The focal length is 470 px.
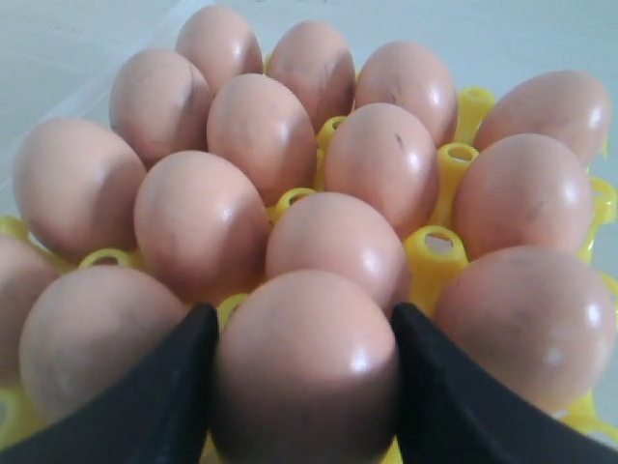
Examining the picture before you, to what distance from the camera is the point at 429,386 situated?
89mm

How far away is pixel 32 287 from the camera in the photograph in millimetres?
133

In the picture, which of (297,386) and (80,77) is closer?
(297,386)

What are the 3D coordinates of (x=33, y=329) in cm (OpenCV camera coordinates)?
(-6.2, 2.6, 10.8)

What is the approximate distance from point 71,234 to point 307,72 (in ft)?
0.349

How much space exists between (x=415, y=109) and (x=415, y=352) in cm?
10.8

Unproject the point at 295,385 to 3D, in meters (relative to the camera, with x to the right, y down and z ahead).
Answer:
(-0.002, 0.030, 0.083)

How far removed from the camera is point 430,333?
101mm

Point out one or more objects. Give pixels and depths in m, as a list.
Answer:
- seated eggs (332,242): 0.119 m

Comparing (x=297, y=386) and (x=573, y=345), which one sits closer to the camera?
(x=297, y=386)

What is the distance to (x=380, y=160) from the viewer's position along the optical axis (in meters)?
0.149

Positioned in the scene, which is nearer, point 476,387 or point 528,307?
point 476,387

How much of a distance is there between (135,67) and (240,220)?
8.3 cm

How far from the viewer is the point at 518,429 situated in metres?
0.069

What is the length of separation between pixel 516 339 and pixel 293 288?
5.6cm

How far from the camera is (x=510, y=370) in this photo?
0.369ft

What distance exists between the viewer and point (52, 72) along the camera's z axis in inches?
11.90

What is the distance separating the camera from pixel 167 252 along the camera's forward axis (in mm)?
135
